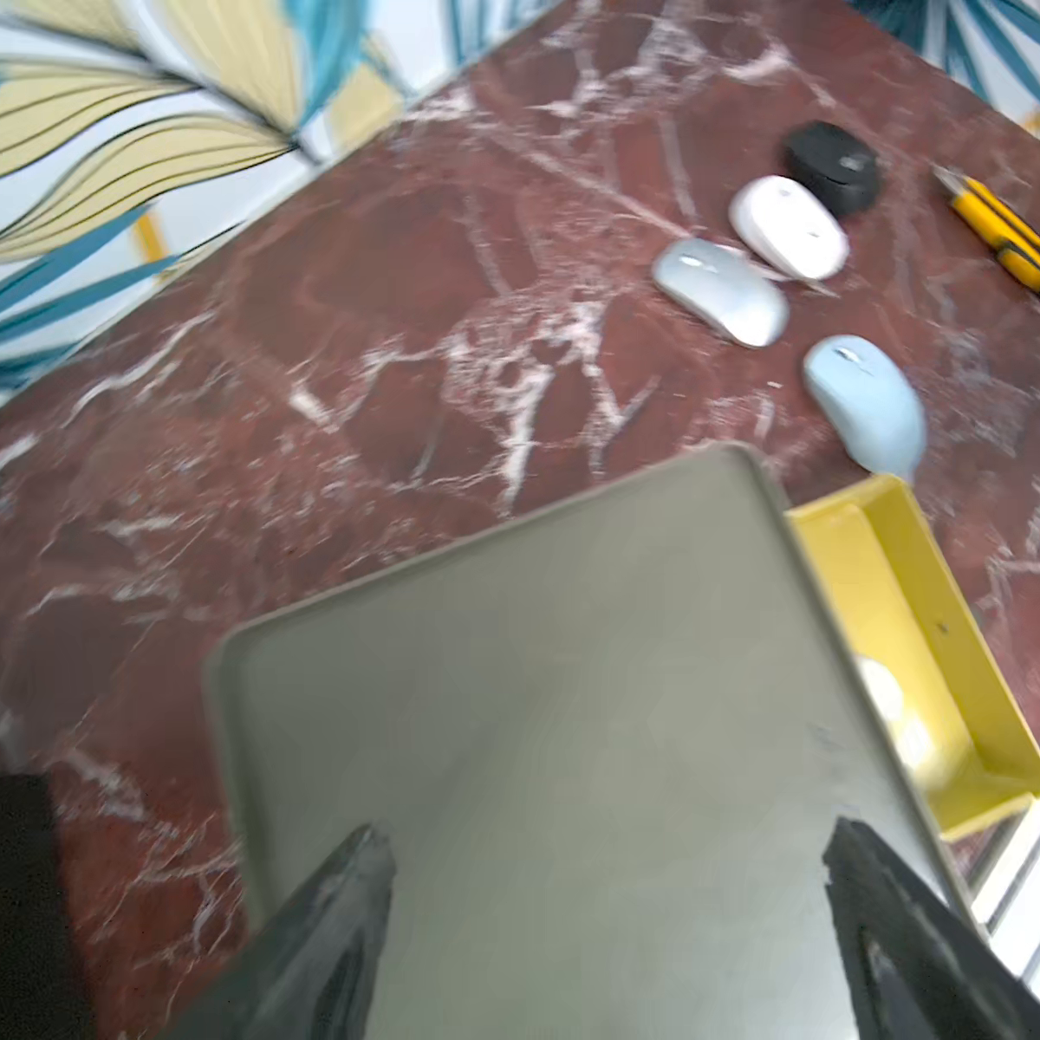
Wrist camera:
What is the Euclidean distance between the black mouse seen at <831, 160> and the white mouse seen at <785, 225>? 8.1 centimeters
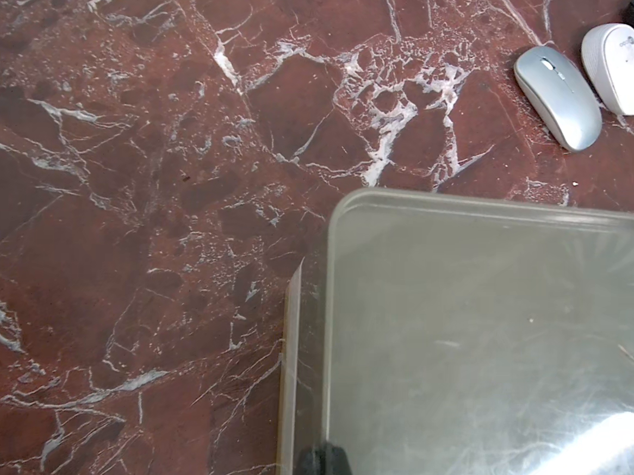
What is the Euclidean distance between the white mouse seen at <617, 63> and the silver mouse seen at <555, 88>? 8.0 centimeters
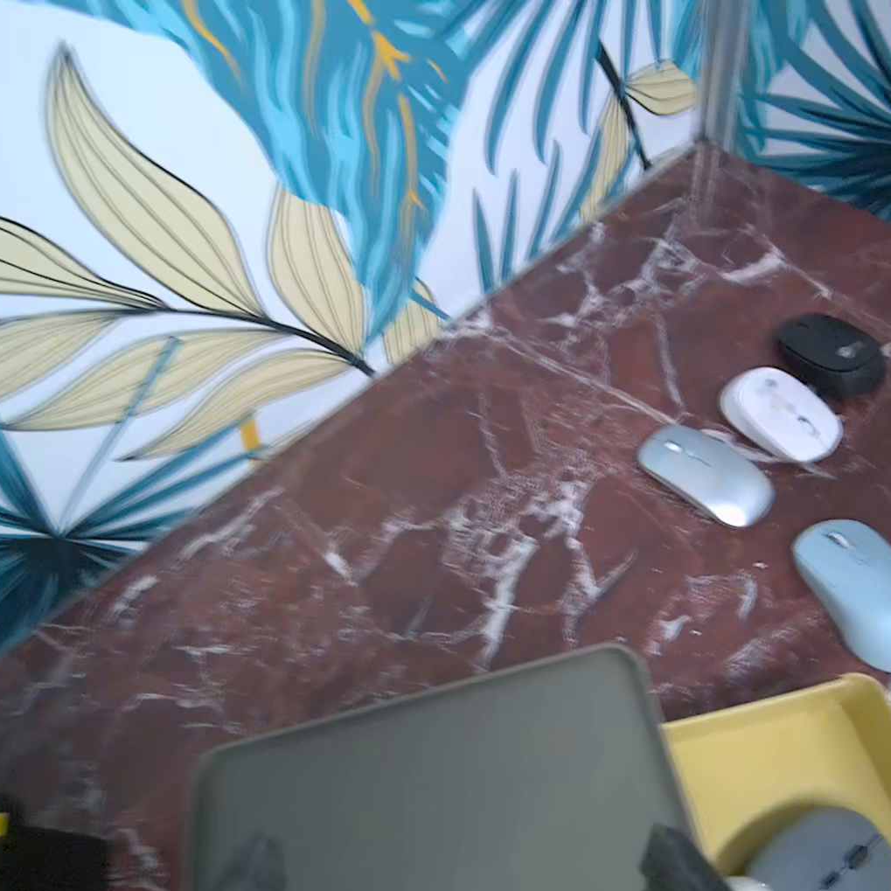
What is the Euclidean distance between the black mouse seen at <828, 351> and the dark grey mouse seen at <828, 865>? 38.9 centimeters
